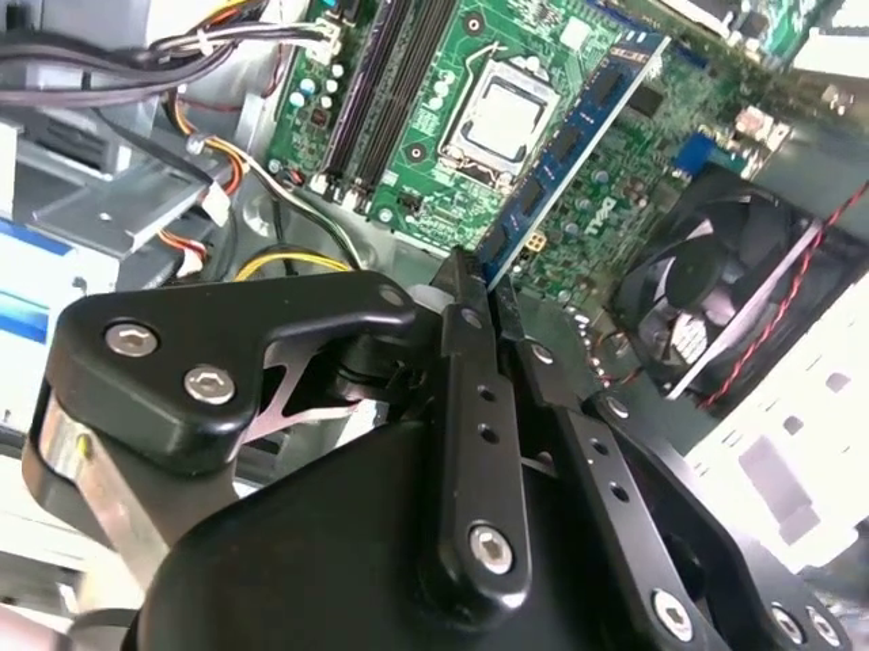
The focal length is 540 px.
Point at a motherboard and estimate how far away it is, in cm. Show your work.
Pixel: (427, 129)
Opposite edges: (269, 152), (773, 152)
Span in the image = 773 - 269 = 504 px
Physical span ≈ 28.1 cm
Distance = focal length × physical span / span in the image = 540 × 28.1 / 504 = 30.1 cm
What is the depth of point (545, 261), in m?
0.354
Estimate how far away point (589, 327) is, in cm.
35.5
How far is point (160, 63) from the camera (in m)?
0.243
